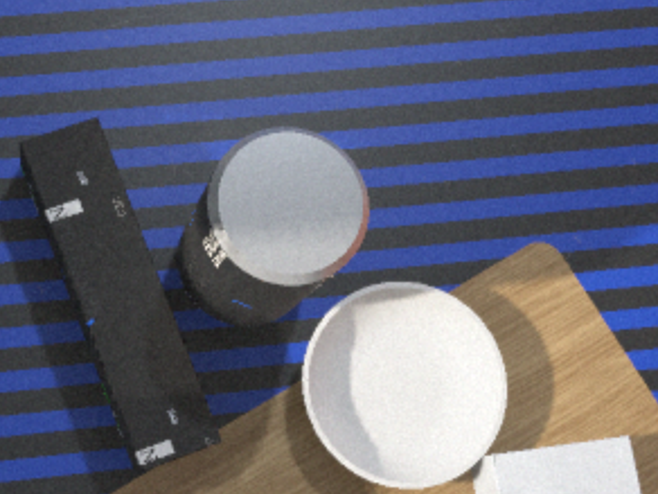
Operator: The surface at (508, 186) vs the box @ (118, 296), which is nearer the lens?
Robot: the box @ (118, 296)
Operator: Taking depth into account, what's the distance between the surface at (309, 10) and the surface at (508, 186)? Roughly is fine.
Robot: 151 millimetres
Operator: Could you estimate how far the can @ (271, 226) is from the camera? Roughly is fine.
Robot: 480 millimetres
